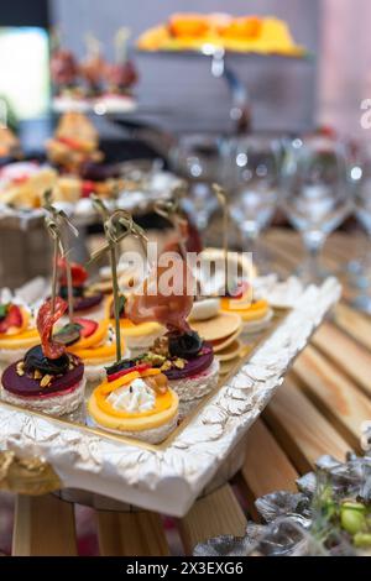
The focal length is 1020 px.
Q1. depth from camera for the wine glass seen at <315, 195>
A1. 91.1 centimetres or so.

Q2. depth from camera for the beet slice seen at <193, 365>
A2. 55.3 centimetres or so.

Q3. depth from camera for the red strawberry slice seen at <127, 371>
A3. 53.0 centimetres or so.

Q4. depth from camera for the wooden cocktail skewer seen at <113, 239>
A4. 53.7 centimetres or so.

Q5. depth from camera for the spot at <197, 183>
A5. 99.4 centimetres or so.

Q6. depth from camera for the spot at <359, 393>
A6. 69.3 centimetres or so.

